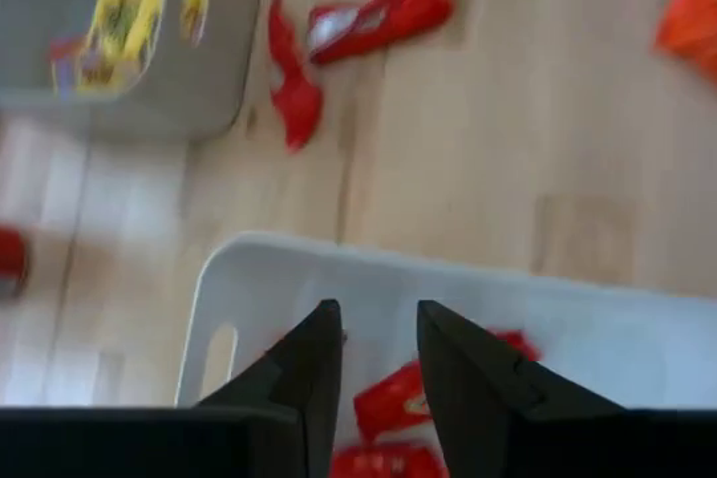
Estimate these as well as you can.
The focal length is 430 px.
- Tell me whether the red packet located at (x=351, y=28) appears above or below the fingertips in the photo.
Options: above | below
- above
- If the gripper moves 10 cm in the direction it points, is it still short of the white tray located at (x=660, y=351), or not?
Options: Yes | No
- No
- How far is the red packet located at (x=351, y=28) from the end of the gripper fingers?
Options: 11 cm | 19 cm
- 19 cm
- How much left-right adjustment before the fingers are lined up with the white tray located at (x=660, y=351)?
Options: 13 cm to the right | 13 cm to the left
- 13 cm to the right
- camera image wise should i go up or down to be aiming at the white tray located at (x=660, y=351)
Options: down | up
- down
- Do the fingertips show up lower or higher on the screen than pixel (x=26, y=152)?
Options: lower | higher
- lower
